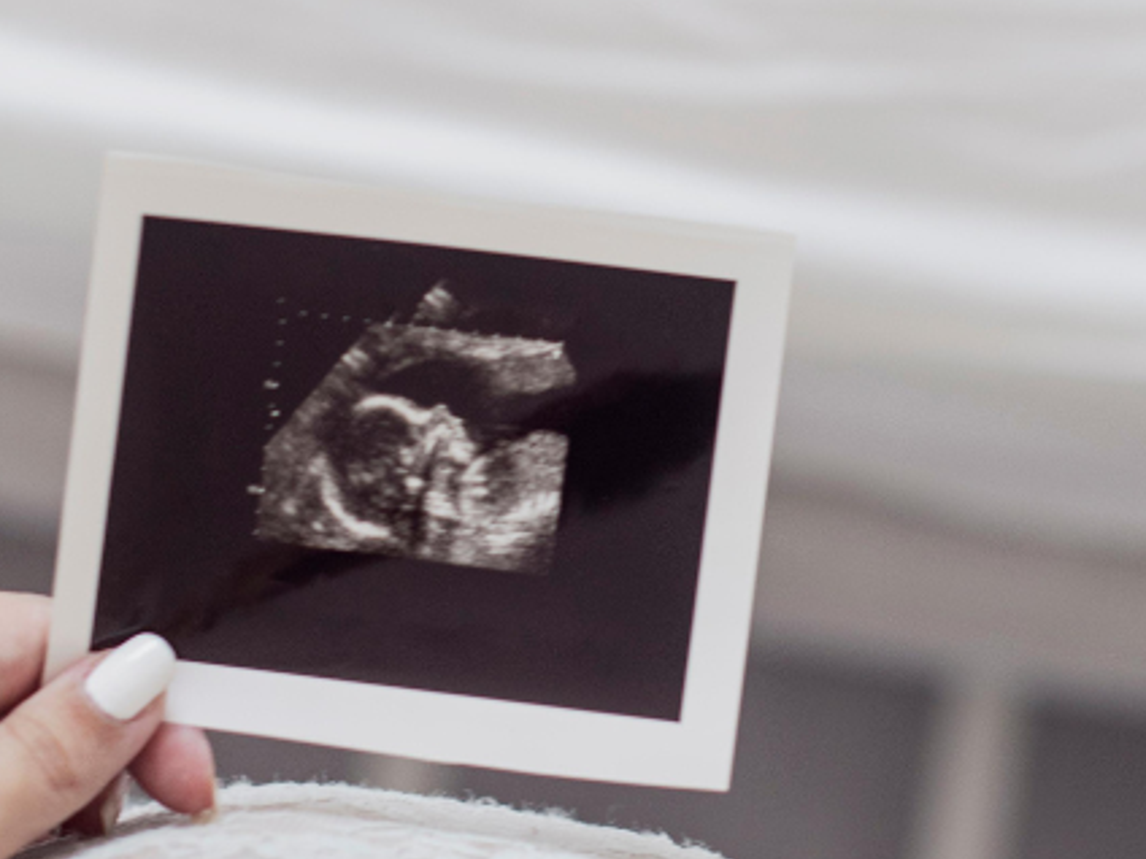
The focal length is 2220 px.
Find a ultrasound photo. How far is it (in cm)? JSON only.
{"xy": [414, 465], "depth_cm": 38.9}
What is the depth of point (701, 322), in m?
0.39
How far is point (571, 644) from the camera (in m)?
0.39
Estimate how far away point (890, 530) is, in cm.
56.0
